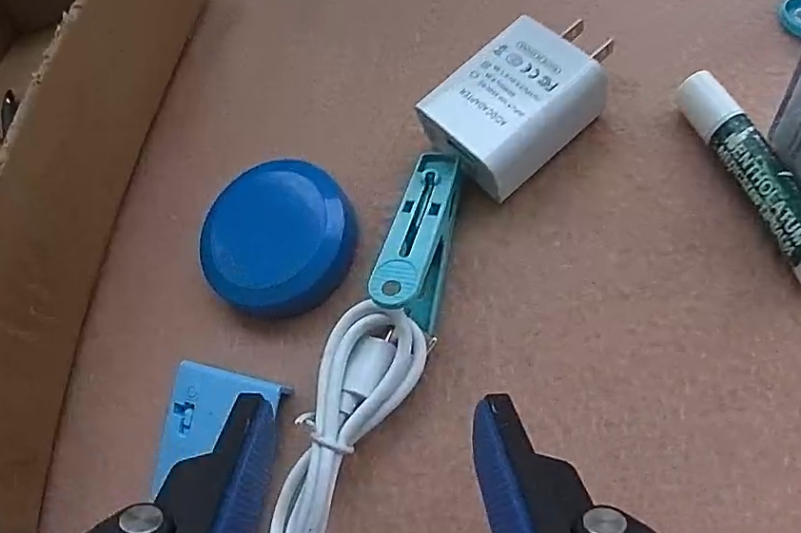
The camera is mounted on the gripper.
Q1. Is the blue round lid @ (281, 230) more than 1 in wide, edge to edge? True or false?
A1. True

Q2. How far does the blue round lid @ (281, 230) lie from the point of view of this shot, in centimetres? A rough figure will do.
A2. Roughly 17 cm from the viewpoint.

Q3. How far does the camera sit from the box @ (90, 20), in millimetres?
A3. About 177 mm from the camera.

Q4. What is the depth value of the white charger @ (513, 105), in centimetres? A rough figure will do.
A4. Depth: 16 cm.

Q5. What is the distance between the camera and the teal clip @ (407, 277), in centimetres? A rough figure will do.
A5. Depth: 14 cm.

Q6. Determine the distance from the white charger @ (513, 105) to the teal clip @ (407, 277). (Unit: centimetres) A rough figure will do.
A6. About 6 cm apart.

